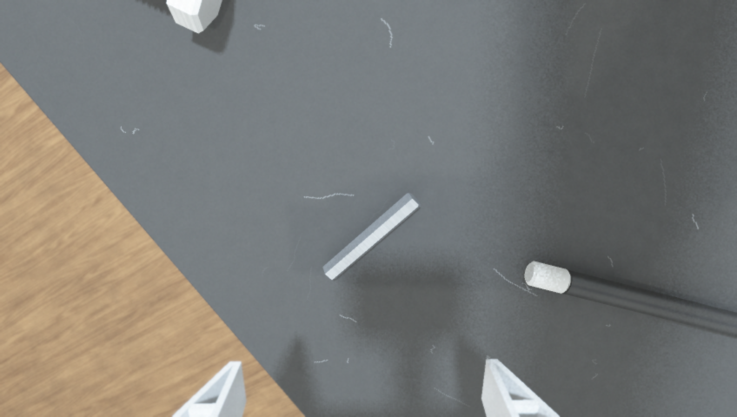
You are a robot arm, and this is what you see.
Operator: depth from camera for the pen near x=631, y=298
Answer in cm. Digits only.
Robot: 16.5
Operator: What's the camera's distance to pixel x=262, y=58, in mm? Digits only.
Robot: 145
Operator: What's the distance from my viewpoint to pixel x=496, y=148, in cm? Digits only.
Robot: 15.4
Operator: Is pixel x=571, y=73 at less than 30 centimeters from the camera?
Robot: Yes.
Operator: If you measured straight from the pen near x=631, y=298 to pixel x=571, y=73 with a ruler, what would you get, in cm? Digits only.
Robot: 8.5
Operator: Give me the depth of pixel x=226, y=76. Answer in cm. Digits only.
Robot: 14.7
